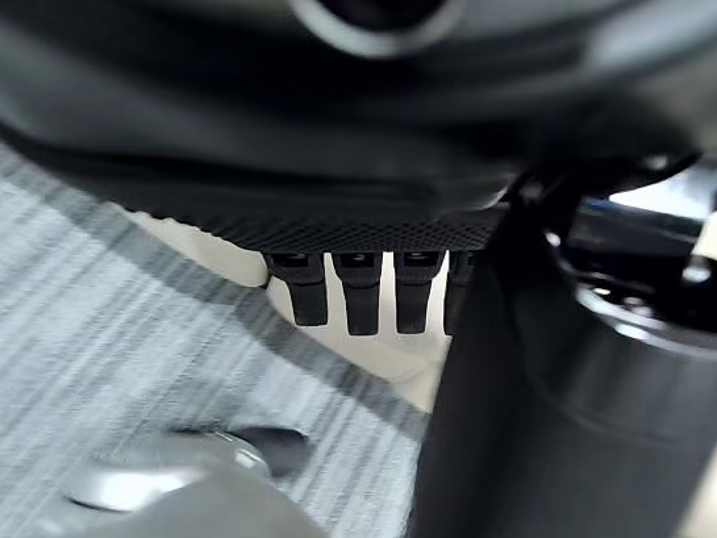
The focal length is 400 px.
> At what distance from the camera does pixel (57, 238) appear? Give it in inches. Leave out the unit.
24.9
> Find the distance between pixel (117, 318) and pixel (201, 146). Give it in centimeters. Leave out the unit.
65.6
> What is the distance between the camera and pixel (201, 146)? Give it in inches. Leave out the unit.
2.2
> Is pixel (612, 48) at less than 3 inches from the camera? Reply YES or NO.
YES
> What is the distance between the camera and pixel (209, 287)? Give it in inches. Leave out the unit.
25.7
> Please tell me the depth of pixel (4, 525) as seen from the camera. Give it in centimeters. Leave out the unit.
51.6
